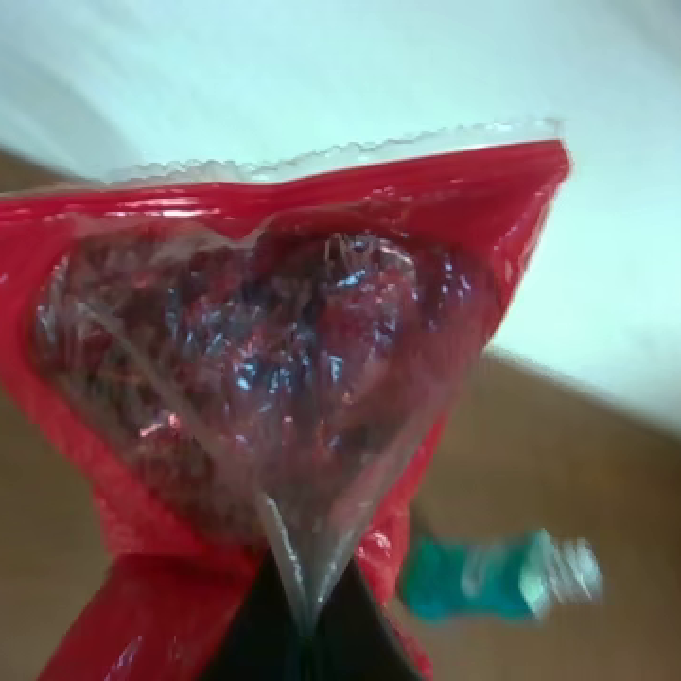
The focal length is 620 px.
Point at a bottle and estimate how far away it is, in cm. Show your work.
Pixel: (507, 577)
Opposite edges: (500, 543), (500, 615)
Span in pixels = 615 - 543 = 72 px
True span ≈ 5.6 cm
Distance from the camera = focal length * true span / span in pixels = 620 * 5.6 / 72 = 48.2 cm
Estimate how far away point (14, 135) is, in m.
0.514
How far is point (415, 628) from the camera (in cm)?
56.3
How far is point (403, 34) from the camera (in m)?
0.413
